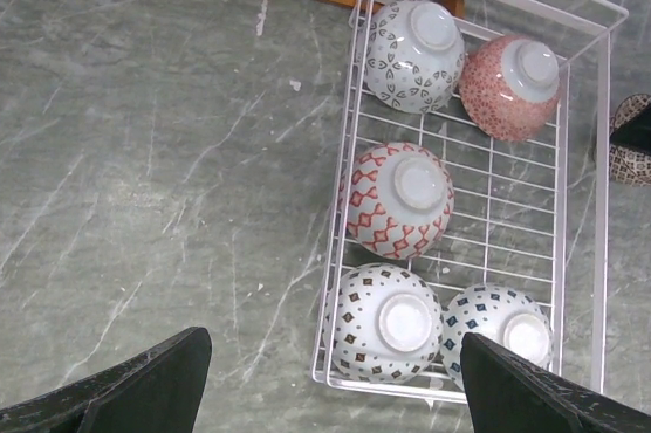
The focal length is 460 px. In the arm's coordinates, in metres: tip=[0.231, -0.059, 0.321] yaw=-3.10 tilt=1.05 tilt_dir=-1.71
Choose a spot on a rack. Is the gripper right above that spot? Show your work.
Rack: at (506, 232)
Where the gripper would land: (247, 349)
Offset right in the image ≈ 0.296 m
Offset up in the image ≈ 0.137 m
Image right, in the arm's axes = (cos(yaw), sin(yaw)) = (cos(-3.10), sin(-3.10)) = (-0.999, -0.042)
Image up, in the arm's axes = (-sin(yaw), cos(yaw)) = (0.042, -0.999)
Move = offset right × image right + offset up × image up = 0.296 × (-0.999, -0.042) + 0.137 × (0.042, -0.999) = (-0.290, -0.149) m
New position = tip + move = (0.231, -0.059) + (-0.290, -0.149) = (-0.059, -0.208) m
Distance to move = √((-0.290)² + (-0.149)²) = 0.326 m
Lined up (within 0.02 m)? 0.326 ≥ 0.02, so no
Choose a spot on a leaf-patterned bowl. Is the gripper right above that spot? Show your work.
Leaf-patterned bowl: at (415, 47)
Where the gripper would land: (247, 349)
Offset right in the image ≈ 0.135 m
Offset up in the image ≈ 0.277 m
Image right, in the arm's axes = (cos(yaw), sin(yaw)) = (cos(-3.10), sin(-3.10)) = (-0.999, -0.042)
Image up, in the arm's axes = (-sin(yaw), cos(yaw)) = (0.042, -0.999)
Move = offset right × image right + offset up × image up = 0.135 × (-0.999, -0.042) + 0.277 × (0.042, -0.999) = (-0.123, -0.282) m
New position = tip + move = (0.231, -0.059) + (-0.123, -0.282) = (0.108, -0.341) m
Distance to move = √((-0.123)² + (-0.282)²) = 0.308 m
Lined up (within 0.02 m)? 0.308 ≥ 0.02, so no
